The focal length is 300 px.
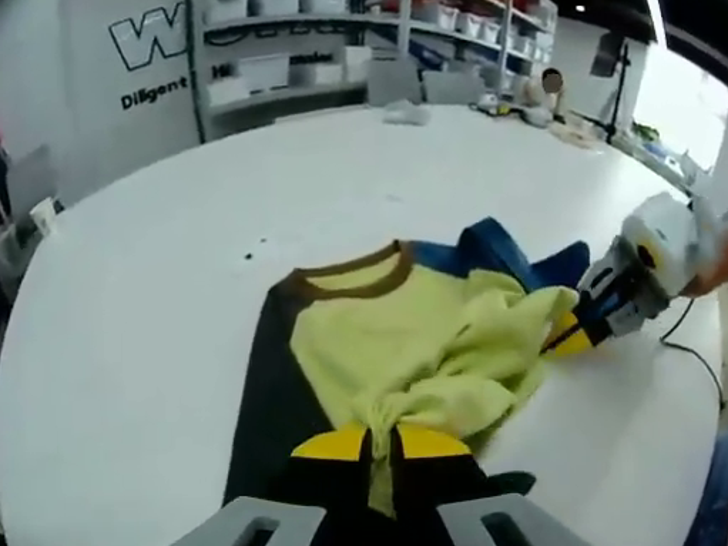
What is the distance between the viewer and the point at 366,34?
7.156 feet

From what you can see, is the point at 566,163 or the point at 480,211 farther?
the point at 566,163

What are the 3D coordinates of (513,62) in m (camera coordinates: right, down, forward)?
(2.073, -3.031, 3.126)

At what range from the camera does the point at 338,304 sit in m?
0.28

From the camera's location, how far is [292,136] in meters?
0.70

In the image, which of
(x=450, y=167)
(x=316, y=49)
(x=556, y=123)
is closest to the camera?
(x=450, y=167)

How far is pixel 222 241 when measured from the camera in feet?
1.20

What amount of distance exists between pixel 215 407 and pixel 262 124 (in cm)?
242.7

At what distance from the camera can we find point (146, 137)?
169.3 centimetres

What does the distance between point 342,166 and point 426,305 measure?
361 mm

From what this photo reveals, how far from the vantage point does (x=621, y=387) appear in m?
0.21

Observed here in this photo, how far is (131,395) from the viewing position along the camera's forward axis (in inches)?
7.85

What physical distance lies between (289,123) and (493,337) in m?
0.86

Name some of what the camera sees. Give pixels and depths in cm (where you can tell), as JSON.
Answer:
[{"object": "yellow garment", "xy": [408, 355]}, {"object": "wall bearing large lettering", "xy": [150, 40]}, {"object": "round white table", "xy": [136, 305], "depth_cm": 27.9}, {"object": "shirt", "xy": [268, 399], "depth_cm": 21.0}]

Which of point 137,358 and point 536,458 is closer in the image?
point 536,458

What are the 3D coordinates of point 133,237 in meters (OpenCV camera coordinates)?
(-0.372, -0.064, 0.382)

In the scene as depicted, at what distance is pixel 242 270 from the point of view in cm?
32.4

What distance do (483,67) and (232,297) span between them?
12.696 feet
